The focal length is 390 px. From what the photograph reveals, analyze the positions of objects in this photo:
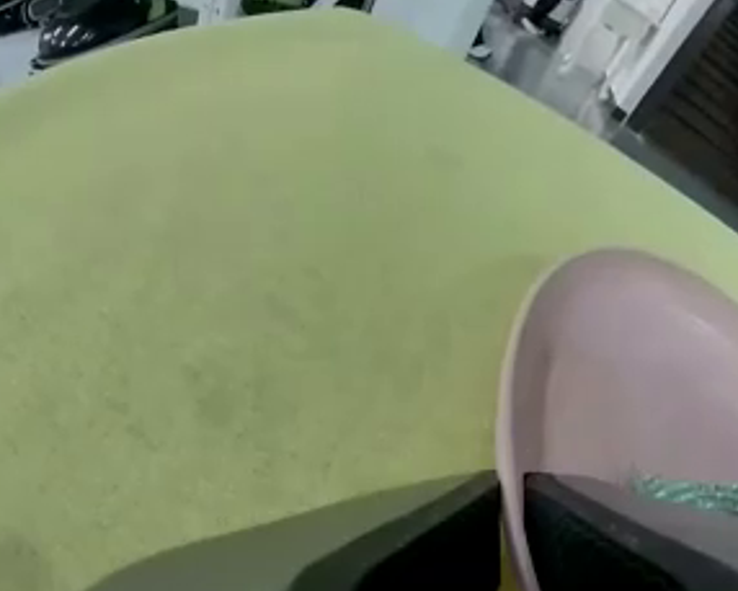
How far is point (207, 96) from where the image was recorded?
220 millimetres

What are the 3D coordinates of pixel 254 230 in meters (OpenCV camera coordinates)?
(-0.048, -0.026, 0.168)

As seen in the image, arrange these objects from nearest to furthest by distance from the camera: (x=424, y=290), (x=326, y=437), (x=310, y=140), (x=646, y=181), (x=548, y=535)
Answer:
(x=548, y=535) → (x=326, y=437) → (x=424, y=290) → (x=310, y=140) → (x=646, y=181)

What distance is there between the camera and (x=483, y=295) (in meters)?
0.176

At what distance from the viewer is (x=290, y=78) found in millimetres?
259

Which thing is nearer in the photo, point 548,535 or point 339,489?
point 548,535

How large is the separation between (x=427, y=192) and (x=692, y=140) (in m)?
3.258

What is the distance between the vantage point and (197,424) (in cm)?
11.5

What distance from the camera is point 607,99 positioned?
244.6cm

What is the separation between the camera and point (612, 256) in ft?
0.516

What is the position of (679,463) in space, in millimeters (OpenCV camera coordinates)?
(128, 77, 124)

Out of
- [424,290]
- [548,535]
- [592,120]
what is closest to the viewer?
[548,535]

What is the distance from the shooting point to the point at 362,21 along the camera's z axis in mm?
395

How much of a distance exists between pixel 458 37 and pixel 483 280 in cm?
93.7

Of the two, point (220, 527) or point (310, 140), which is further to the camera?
point (310, 140)

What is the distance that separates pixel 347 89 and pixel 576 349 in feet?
0.785

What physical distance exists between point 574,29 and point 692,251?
3.572 meters

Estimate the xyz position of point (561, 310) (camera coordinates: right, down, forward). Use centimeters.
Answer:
(7.9, 0.7, 14.8)

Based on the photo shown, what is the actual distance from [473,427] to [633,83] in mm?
3058

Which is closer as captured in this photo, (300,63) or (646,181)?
(300,63)

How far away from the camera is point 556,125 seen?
362 mm

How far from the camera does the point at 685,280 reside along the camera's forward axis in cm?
16.2

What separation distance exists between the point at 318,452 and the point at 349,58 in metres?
0.316
